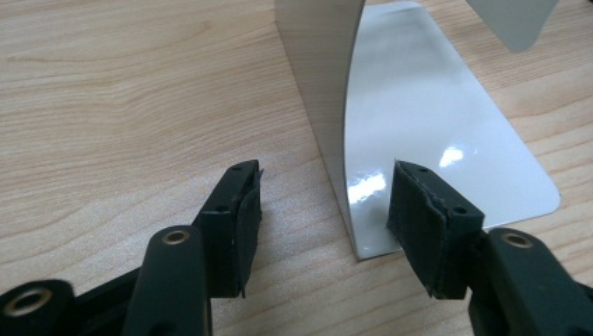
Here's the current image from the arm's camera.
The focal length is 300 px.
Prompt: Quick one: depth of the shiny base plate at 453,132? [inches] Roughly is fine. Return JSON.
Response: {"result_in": 5}

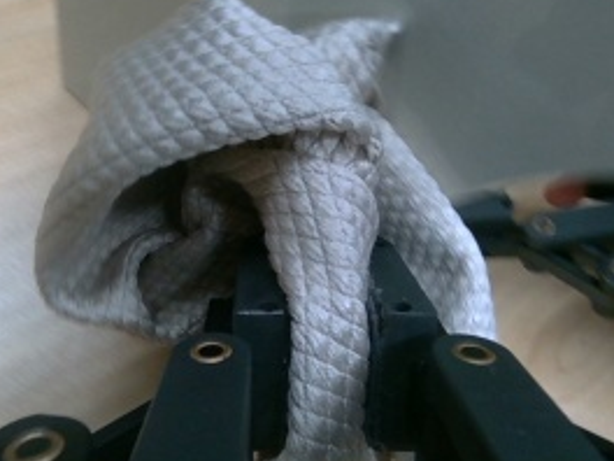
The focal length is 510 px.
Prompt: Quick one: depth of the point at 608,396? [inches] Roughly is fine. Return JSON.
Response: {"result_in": 7}

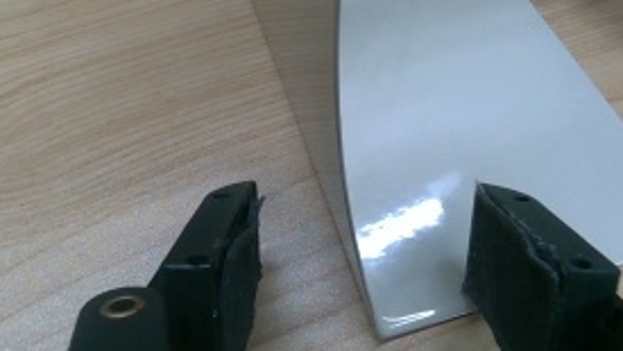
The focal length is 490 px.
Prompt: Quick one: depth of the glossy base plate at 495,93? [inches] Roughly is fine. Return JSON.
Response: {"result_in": 6}

